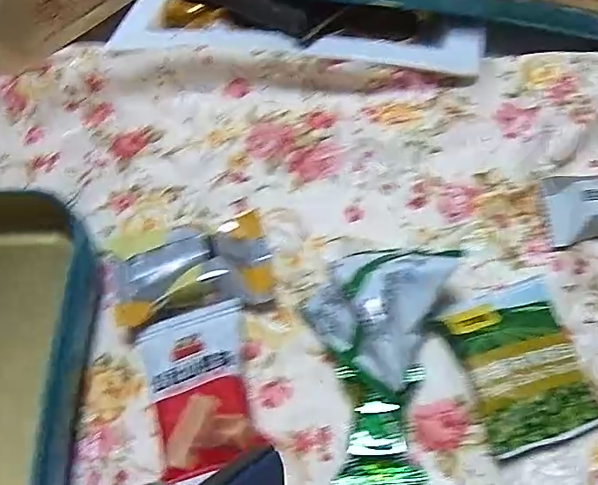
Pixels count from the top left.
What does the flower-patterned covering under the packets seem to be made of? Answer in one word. Fabric
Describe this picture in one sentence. Several small snack packets and shiny wrapped items lie on a floral covering, with part of an open tin at the left and a white-edged tray or box at the top.
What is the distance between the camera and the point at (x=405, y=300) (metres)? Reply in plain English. The camera depth at the point at (x=405, y=300) is 0.252m.
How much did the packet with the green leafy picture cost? The photo doesn't show what the packet cost, so I can't tell.
